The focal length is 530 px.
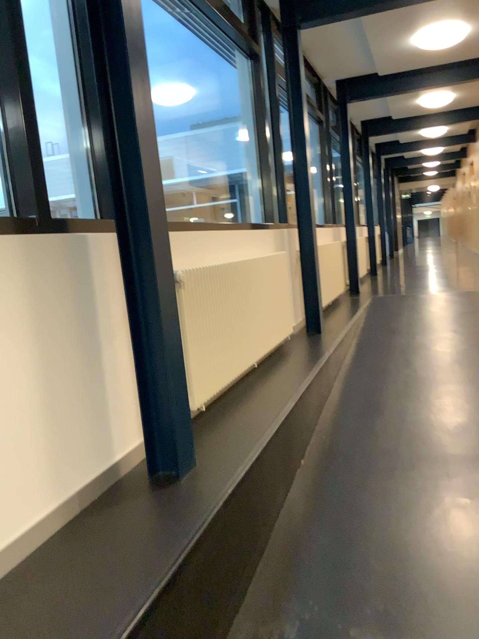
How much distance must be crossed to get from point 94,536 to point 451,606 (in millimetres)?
1334

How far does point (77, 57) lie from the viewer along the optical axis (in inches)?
93.7

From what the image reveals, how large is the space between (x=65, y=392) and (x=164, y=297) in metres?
0.53

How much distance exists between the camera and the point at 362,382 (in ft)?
14.1

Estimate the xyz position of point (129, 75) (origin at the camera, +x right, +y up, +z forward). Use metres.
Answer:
(-0.41, 0.90, 2.01)

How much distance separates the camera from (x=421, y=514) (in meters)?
2.53

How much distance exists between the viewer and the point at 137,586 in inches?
59.8

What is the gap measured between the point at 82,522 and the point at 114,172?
55.9 inches

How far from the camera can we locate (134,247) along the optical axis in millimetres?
2172

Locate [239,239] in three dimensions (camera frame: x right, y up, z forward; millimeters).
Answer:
(8, 549, 3990)

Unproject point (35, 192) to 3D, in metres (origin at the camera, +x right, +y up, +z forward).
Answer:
(-0.76, 0.45, 1.97)

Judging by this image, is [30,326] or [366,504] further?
[366,504]

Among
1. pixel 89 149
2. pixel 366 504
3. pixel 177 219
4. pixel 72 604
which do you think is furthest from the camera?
pixel 177 219

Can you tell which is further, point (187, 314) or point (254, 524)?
point (187, 314)

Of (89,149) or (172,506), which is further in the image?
(89,149)

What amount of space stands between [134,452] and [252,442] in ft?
1.79

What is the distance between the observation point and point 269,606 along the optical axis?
6.79ft

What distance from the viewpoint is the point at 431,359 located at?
4.61 m

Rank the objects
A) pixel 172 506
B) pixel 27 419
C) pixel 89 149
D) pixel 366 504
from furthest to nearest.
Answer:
pixel 366 504, pixel 89 149, pixel 172 506, pixel 27 419

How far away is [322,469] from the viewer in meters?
3.05

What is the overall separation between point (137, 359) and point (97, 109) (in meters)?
1.14

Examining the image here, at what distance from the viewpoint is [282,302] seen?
4.48 metres

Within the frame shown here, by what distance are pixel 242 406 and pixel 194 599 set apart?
146cm
